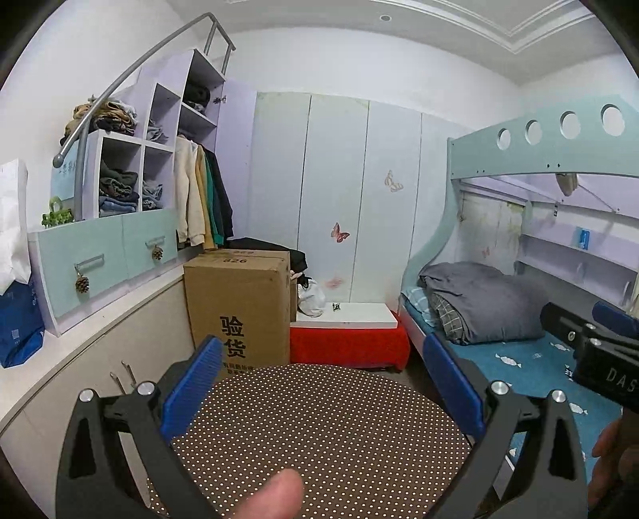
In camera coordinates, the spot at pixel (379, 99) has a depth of 1.40 m.
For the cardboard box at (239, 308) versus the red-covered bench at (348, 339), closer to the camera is the cardboard box.
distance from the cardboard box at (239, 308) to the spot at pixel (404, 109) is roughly 1.65 m
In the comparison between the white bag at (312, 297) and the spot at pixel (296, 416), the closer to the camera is the spot at pixel (296, 416).
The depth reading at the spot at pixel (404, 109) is 1.42 m.
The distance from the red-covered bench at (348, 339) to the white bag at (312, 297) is 0.34 m.
